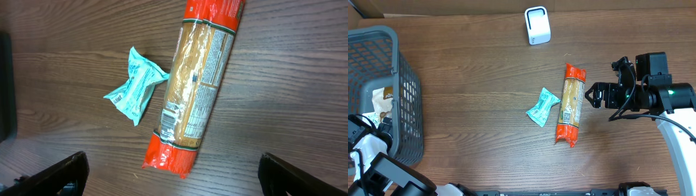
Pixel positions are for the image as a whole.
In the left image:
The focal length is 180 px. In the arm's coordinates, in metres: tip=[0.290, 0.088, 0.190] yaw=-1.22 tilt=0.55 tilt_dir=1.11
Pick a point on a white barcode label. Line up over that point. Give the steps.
White barcode label: at (169, 117)
Spot straight below the gripper: (222, 114)
Error right in the picture ≈ -0.070 m
Error up in the picture ≈ -0.003 m
Picture right, in the arm's axes = (cos(yaw), sin(yaw)) = (cos(-1.22), sin(-1.22)) = (0.344, -0.939)
Picture up, in the arm's axes = (-sin(yaw), cos(yaw)) = (0.939, 0.344)
Move = error right · picture right + error up · picture up = -0.070 · (0.344, -0.939) + (-0.003) · (0.939, 0.344) = (-0.027, 0.065) m
New position = tip + move = (0.290, 0.088) + (-0.027, 0.065) = (0.263, 0.153) m
Distance to move = √((-0.027)² + 0.065²) = 0.070 m
Lined up already (within 0.02 m)? 0.070 ≥ 0.02, so no
